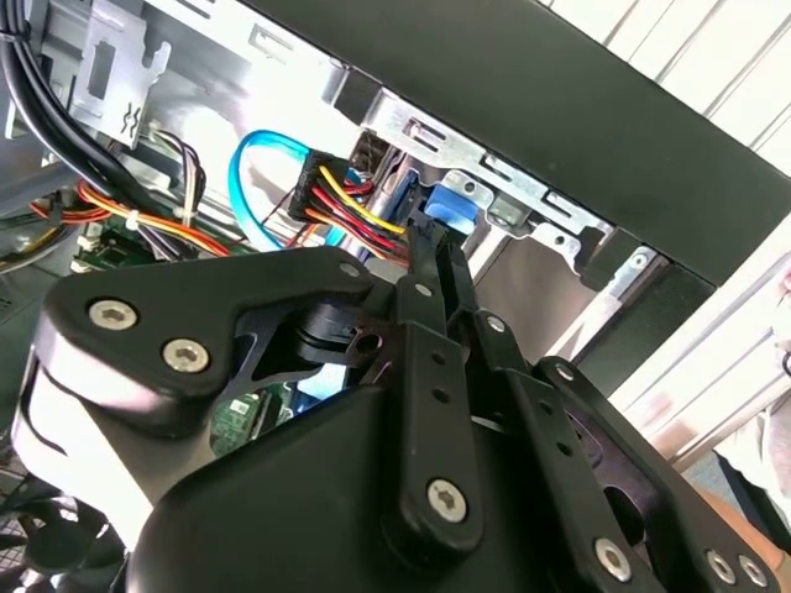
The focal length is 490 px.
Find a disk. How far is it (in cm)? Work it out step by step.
Position in the image: (451, 204)
Endpoints: (429, 196), (476, 222)
Size in the image = √((476 − 429)² + (222 − 196)²) = 54 px
Real size ≈ 1.7 cm
Distance from the camera = focal length × real size / size in the image = 490 × 1.7 / 54 = 15.4 cm
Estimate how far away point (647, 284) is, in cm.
15.5
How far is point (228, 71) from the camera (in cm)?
28.7
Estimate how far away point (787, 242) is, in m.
0.33
